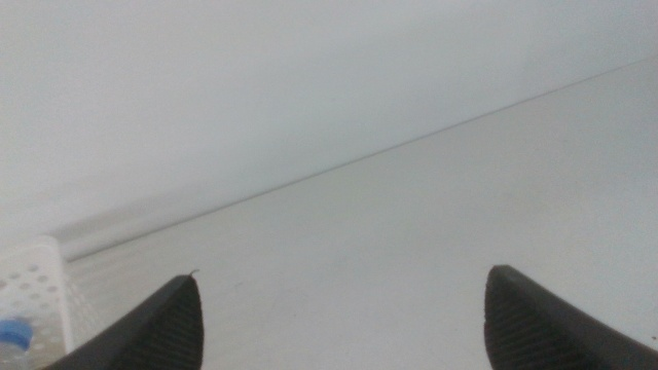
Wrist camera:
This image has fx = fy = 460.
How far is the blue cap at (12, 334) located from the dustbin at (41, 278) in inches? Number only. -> 2.6
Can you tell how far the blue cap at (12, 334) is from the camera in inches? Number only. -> 16.6
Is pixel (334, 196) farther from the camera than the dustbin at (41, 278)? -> Yes
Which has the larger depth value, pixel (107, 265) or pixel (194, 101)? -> pixel (107, 265)
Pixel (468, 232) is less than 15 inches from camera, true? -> No
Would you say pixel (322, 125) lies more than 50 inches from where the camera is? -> No
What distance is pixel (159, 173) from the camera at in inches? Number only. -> 20.6
